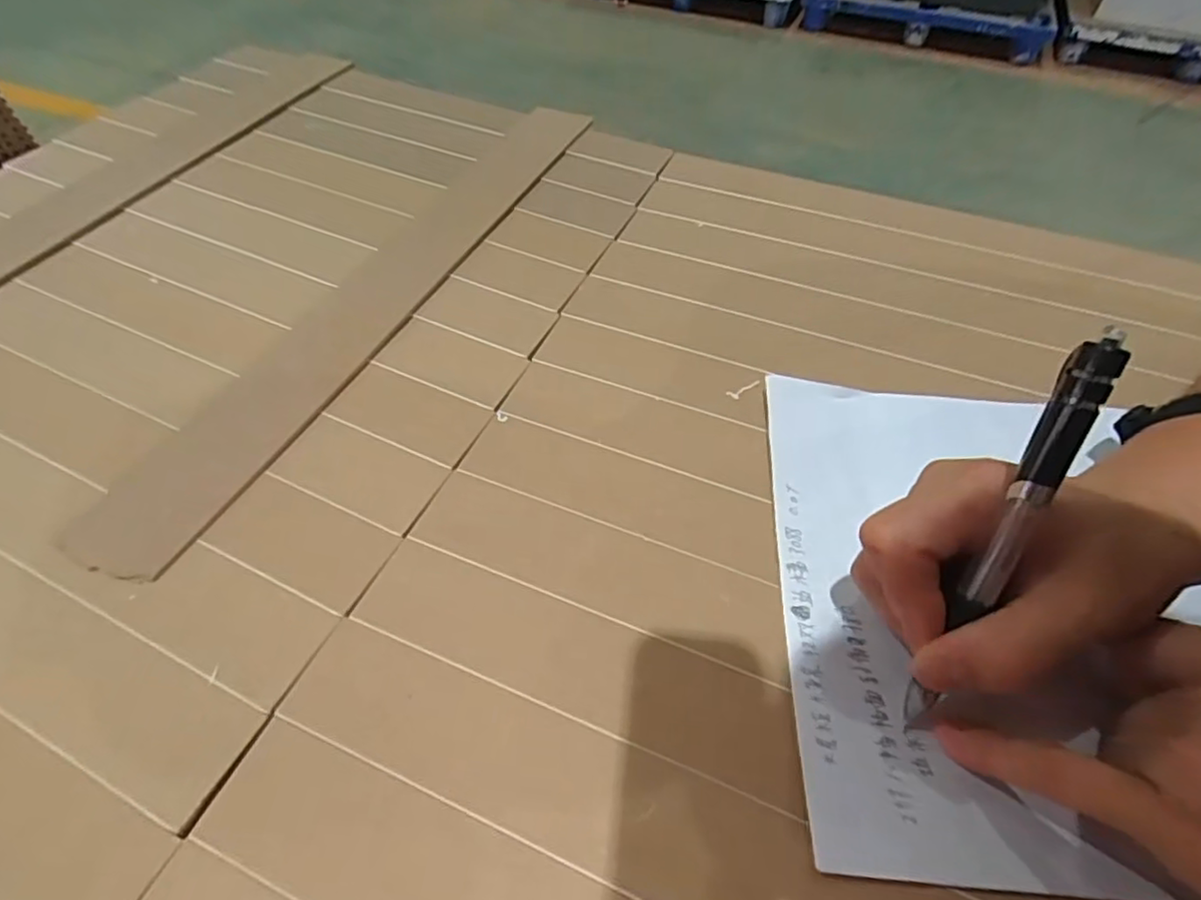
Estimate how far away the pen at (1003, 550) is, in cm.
19.3
